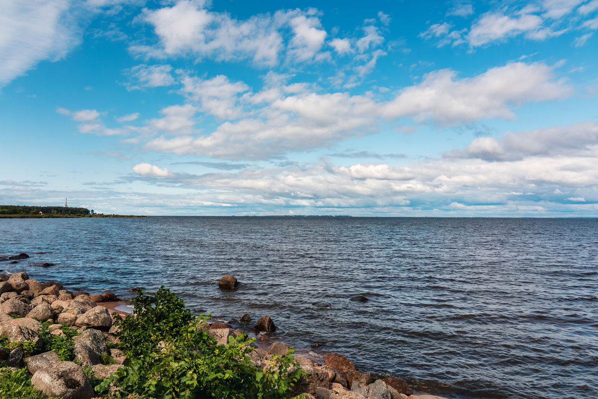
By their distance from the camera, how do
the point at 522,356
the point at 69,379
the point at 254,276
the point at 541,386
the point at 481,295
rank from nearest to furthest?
the point at 69,379
the point at 541,386
the point at 522,356
the point at 481,295
the point at 254,276

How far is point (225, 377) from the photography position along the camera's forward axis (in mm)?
5906

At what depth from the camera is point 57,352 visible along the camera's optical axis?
9.87 m

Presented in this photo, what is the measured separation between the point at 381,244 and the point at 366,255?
57.8 feet

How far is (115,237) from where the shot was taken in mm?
78688

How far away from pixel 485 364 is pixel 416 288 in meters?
13.4

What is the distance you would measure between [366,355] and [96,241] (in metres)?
70.9

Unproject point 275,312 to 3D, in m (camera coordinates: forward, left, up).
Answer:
(22.31, 1.65, -8.05)

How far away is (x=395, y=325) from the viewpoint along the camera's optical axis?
64.0 ft

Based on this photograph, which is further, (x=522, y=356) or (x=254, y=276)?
(x=254, y=276)

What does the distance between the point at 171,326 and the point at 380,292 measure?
67.4ft

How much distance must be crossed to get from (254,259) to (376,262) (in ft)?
55.9

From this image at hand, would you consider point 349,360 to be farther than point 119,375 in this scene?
Yes

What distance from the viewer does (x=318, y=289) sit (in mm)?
27828

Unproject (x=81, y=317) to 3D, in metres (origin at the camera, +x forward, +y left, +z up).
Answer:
(14.23, 9.88, -5.39)

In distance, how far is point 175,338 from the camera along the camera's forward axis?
29.7ft

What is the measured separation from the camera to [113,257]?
1796 inches

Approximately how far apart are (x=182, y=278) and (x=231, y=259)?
12.6 metres

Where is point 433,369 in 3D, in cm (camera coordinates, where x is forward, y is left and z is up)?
(1460, -627, -792)

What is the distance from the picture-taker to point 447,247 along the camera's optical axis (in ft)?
199

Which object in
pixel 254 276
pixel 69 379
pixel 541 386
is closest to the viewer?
pixel 69 379

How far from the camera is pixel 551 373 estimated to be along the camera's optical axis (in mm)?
14336

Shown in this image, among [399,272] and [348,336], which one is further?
[399,272]
